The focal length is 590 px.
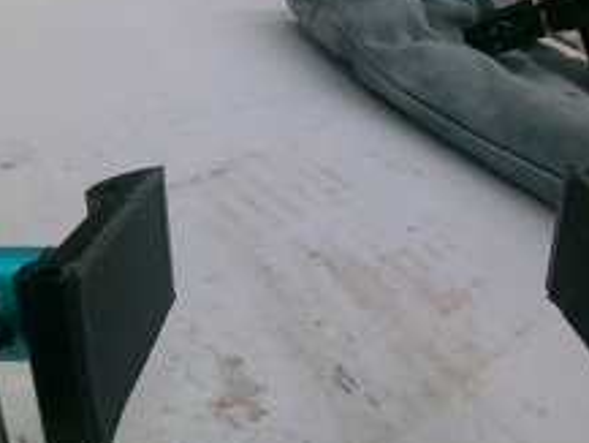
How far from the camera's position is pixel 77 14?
32.1cm

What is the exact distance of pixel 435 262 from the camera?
221 mm

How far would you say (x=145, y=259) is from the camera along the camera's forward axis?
0.310 feet

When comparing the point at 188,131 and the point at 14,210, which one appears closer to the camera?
the point at 14,210

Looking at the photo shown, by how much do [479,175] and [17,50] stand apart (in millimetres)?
226

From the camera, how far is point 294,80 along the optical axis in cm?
31.8

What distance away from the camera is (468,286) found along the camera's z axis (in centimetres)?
21.4

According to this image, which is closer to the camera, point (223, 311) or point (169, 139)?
point (223, 311)

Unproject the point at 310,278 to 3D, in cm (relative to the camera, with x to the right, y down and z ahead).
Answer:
(0.6, 1.9, 19.8)

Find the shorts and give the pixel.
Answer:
(438,39)

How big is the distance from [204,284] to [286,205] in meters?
0.055

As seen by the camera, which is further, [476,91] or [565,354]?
[476,91]

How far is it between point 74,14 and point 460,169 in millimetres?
222

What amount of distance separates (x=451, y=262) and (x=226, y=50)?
0.181m

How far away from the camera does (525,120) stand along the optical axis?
0.269 metres

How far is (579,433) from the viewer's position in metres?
0.173

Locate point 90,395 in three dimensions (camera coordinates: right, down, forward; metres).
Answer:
(-0.026, 0.022, 0.077)

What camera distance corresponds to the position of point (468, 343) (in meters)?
0.191
